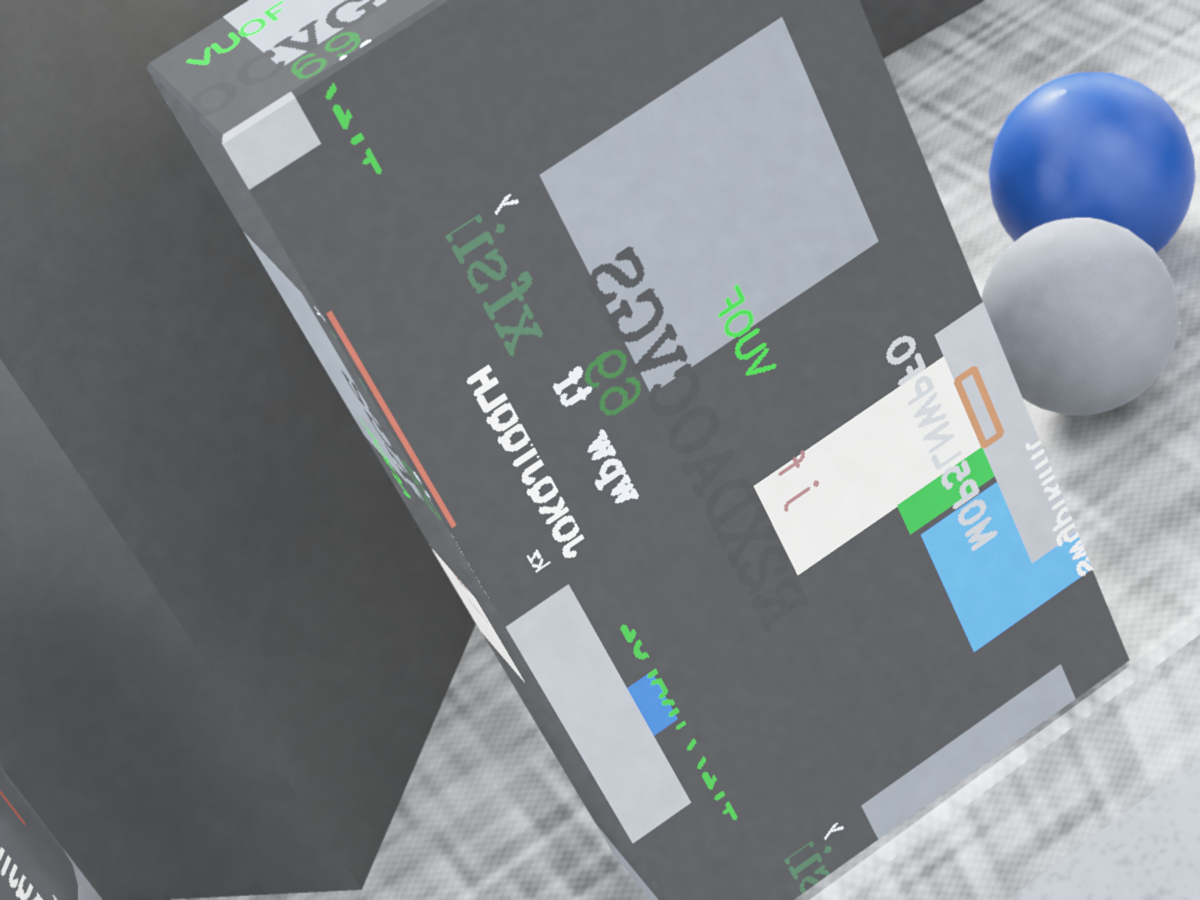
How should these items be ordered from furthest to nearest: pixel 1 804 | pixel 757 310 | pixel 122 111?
1. pixel 122 111
2. pixel 1 804
3. pixel 757 310

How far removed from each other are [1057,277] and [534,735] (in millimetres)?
139

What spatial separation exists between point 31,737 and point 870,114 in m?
0.22

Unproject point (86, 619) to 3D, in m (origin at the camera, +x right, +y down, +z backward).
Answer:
(-0.095, 0.031, -0.507)

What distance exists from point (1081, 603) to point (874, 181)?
3.91 inches

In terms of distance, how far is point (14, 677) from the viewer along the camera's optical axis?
525 mm

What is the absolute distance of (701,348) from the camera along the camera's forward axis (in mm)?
434

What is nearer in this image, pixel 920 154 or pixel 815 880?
pixel 920 154

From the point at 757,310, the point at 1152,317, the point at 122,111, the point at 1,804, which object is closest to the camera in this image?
the point at 757,310

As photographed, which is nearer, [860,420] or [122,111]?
[860,420]

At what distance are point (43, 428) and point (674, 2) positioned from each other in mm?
140

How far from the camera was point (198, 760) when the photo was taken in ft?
1.73

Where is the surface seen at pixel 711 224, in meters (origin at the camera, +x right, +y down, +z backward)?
(0.017, -0.035, -0.426)

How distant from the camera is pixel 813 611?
0.47 metres

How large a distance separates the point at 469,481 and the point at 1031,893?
1181mm

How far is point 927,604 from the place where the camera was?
1.562 feet

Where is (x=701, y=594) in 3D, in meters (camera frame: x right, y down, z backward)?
(0.017, 0.024, -0.454)

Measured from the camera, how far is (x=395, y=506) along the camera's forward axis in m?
0.57

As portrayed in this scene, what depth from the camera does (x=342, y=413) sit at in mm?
555

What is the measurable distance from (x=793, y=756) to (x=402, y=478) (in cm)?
8.8

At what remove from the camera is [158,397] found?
0.50 m

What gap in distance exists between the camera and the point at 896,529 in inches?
18.36

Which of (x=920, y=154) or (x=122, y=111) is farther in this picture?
(x=122, y=111)
